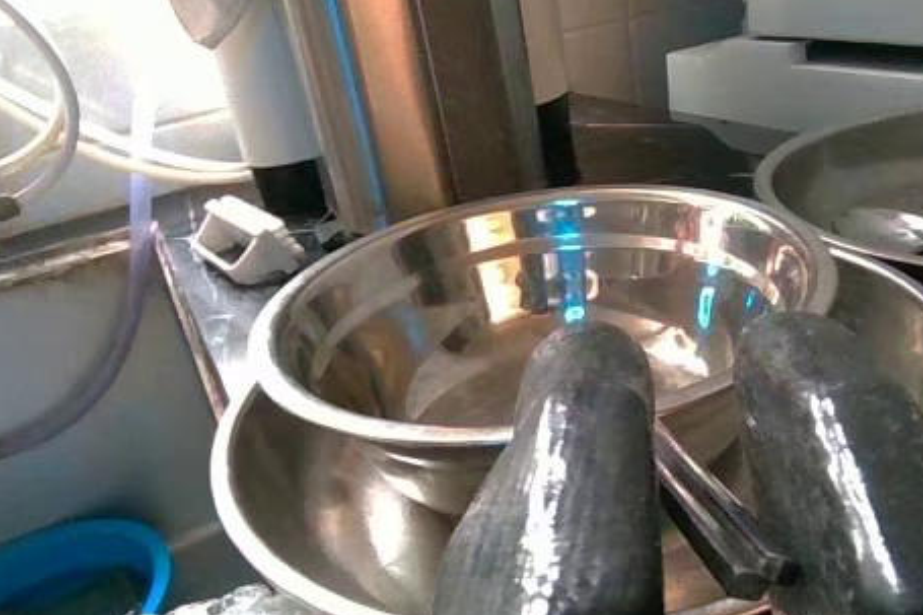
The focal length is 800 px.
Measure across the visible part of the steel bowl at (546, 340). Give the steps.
True size ≈ 12.5 cm
Edge pixels: (273, 400), (834, 278)
Apparent size = √((834 − 273)² + (400 − 278)²) = 574 px
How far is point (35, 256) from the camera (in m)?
0.465
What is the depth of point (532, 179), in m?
0.392
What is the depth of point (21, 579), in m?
0.483
